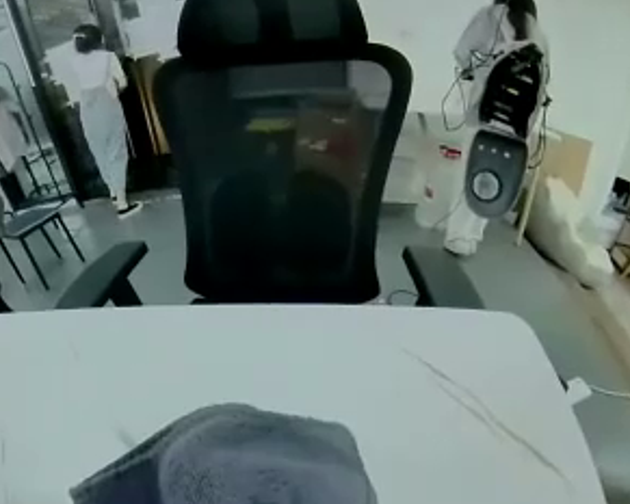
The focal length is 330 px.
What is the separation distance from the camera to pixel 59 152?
2.57 meters

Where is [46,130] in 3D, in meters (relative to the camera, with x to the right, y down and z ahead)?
(-2.262, -1.312, 2.446)

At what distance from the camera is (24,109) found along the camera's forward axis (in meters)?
2.27

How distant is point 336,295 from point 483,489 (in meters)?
0.64

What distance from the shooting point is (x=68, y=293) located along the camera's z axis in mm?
438

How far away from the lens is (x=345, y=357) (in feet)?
0.89

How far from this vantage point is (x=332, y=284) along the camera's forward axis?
2.662 feet

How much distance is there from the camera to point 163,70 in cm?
66.0

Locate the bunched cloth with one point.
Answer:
(230, 472)

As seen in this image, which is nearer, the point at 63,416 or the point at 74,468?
the point at 74,468

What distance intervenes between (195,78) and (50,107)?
9.476 feet

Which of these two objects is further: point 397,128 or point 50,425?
point 397,128

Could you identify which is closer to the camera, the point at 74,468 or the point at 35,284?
the point at 74,468

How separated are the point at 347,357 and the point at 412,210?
7.977 ft

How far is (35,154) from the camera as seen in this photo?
2.55 metres

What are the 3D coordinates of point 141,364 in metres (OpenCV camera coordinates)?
(-0.150, 0.093, 0.248)

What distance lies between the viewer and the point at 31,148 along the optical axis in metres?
2.46

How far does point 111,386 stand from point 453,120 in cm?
233.6
